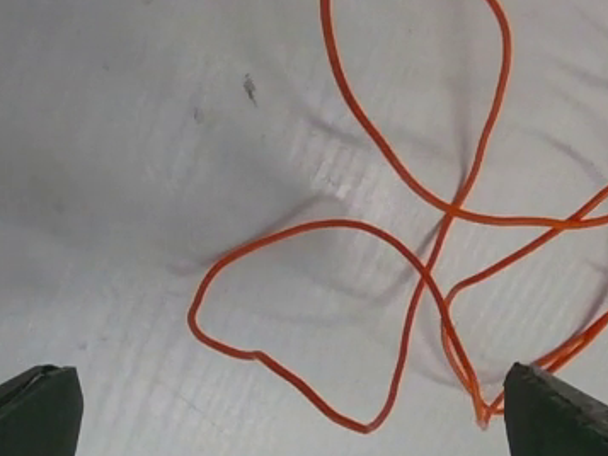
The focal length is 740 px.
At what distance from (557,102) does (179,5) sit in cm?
10.0

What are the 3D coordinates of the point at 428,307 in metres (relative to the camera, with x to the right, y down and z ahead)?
(0.034, 0.022, 0.203)

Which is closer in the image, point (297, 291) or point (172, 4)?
point (172, 4)

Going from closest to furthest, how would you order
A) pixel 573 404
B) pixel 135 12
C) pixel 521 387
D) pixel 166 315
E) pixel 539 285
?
pixel 573 404 → pixel 521 387 → pixel 135 12 → pixel 166 315 → pixel 539 285

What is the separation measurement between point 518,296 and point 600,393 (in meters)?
0.050

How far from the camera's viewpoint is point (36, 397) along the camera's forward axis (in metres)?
0.123

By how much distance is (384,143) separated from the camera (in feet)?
0.611

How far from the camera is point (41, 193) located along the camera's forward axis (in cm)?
16.5

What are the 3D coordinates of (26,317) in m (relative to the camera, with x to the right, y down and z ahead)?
(-0.065, 0.021, 0.172)

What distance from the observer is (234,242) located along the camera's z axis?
0.597 ft

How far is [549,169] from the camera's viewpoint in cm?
20.2

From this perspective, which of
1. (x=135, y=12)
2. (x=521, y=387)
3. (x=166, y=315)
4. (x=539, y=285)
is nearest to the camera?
(x=521, y=387)

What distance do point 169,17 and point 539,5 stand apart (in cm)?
9.1

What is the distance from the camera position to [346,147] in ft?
0.602

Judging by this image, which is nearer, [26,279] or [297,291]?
[26,279]

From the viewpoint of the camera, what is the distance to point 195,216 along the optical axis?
17.7 cm

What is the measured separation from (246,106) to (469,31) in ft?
0.191

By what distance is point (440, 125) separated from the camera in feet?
0.622

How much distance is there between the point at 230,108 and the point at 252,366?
0.220 ft

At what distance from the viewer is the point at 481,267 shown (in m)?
0.205

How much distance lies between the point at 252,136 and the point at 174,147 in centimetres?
1.8

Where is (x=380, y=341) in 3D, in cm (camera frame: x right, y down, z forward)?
(2.1, 3.1, 20.2)

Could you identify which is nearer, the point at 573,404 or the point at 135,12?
the point at 573,404
